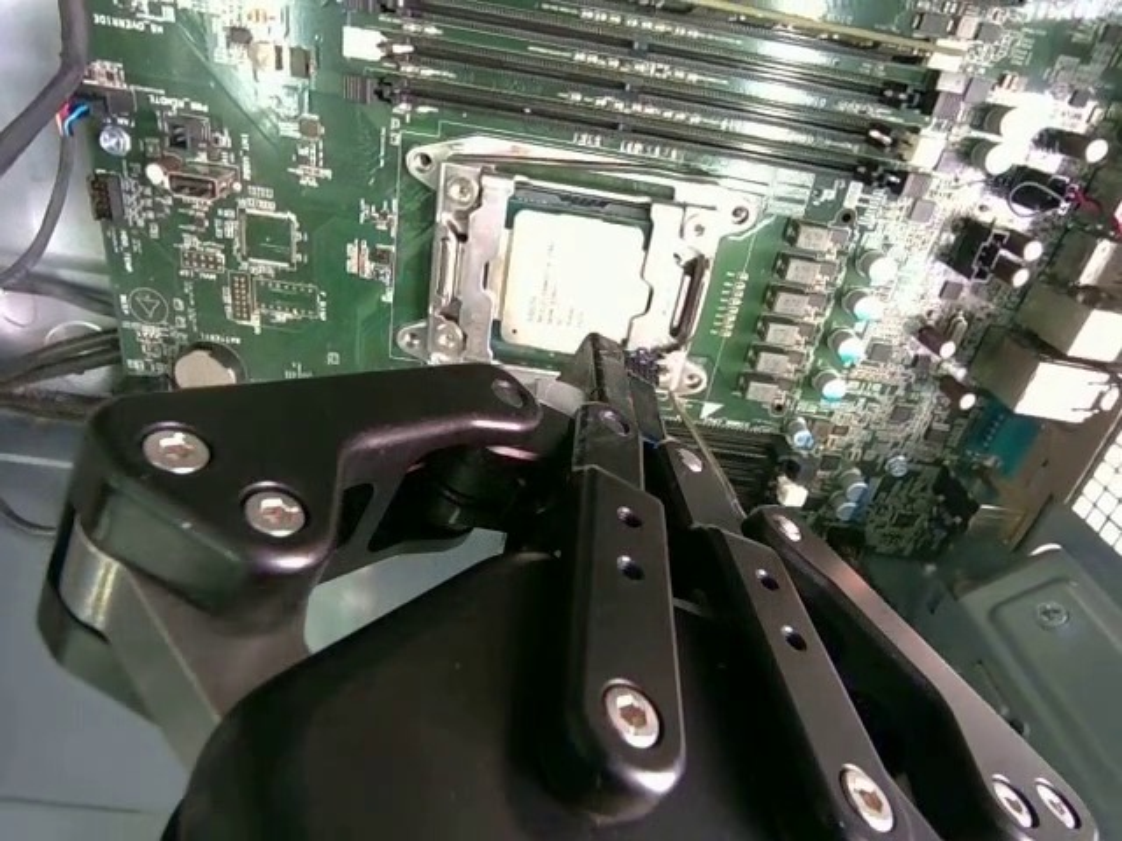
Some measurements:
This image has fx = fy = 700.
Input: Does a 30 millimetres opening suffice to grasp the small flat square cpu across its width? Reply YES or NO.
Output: NO
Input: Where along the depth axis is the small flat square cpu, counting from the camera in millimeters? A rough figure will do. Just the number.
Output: 208
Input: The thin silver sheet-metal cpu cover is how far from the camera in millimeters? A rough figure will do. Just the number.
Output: 210
